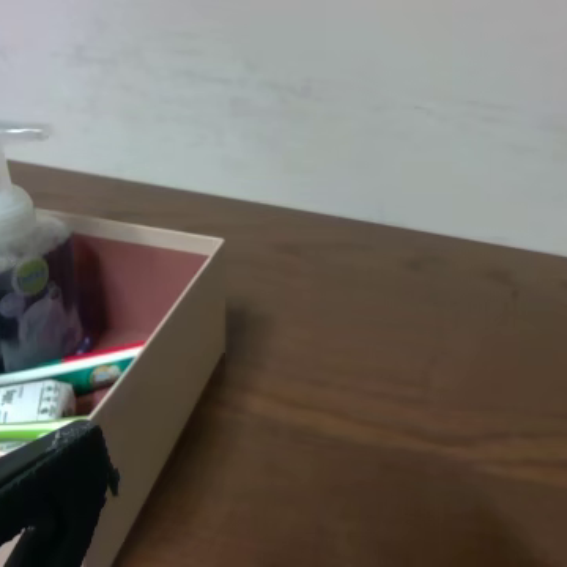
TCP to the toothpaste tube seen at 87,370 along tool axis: 7.3 inches
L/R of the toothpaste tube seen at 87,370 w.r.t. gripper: left
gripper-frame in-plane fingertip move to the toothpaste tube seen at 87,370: left 6.3 inches and down 4.2 inches
